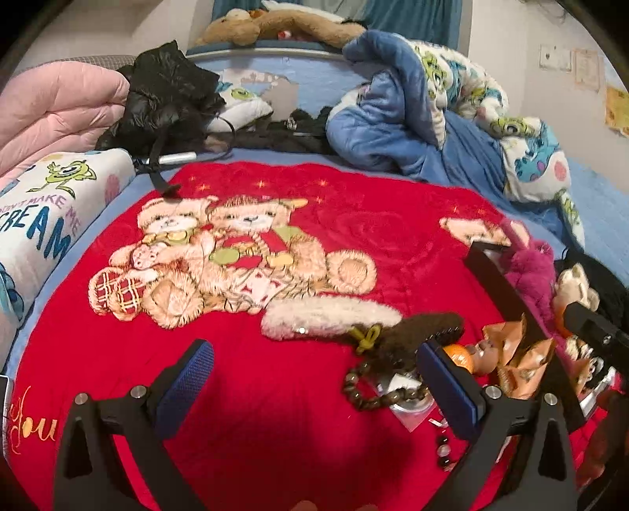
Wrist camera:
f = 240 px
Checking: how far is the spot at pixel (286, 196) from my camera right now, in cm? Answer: 43.2 centimeters
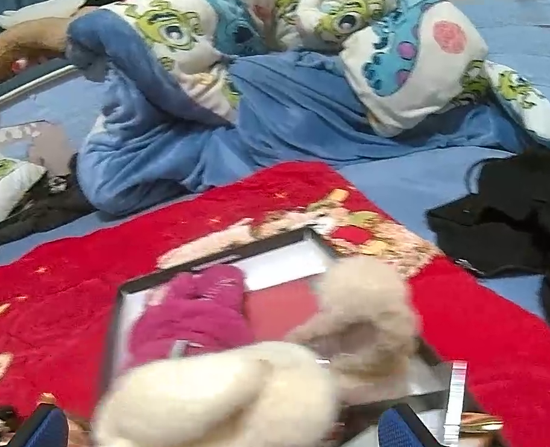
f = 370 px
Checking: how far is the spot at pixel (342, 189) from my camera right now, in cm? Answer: 57.2 centimeters
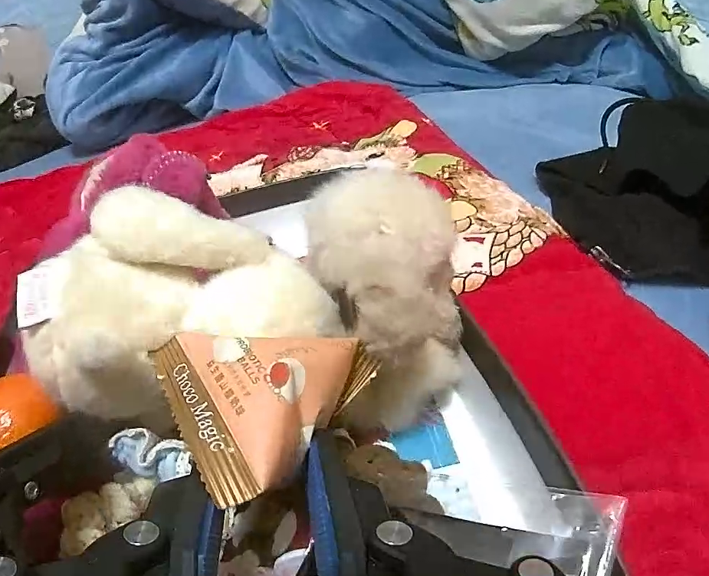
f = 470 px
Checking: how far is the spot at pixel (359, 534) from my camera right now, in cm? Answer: 7.8 centimeters
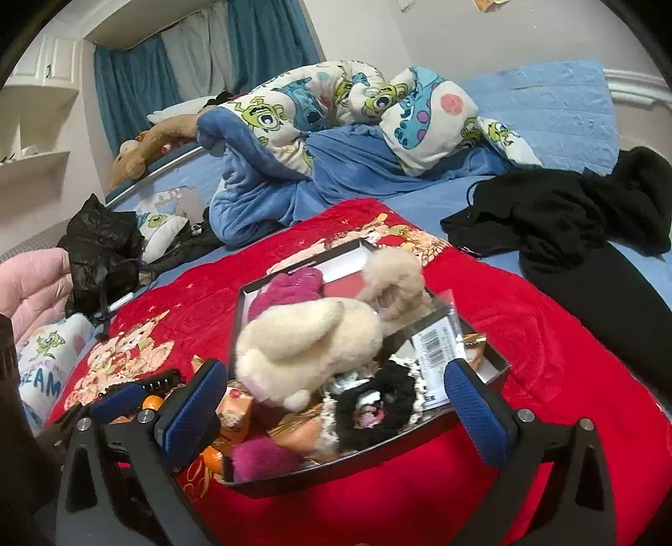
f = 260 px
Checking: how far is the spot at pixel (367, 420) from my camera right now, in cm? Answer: 16.1 centimeters
